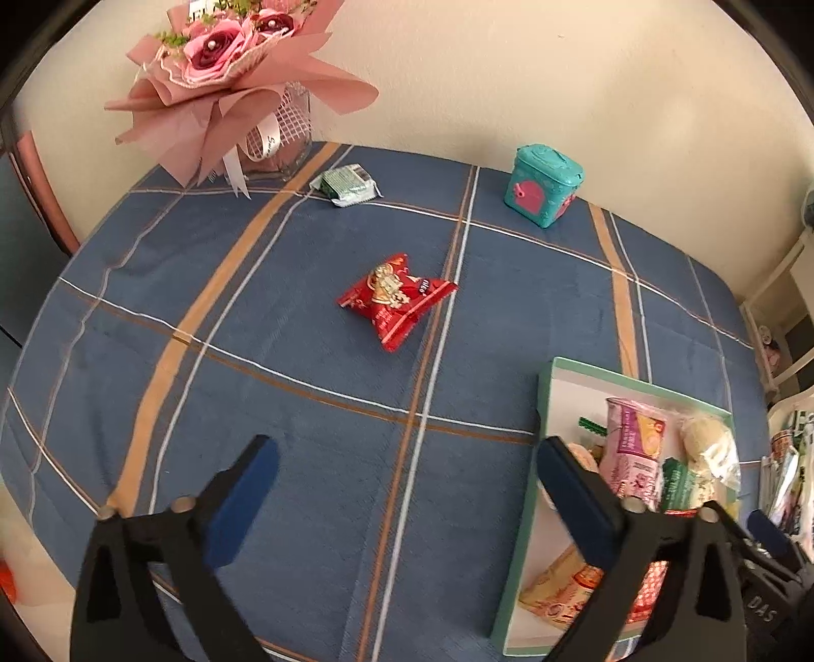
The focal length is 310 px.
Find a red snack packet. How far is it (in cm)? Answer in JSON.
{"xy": [391, 297], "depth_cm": 23.3}
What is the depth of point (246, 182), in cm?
35.9
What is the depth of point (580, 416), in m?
0.232
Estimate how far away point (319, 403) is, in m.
0.227
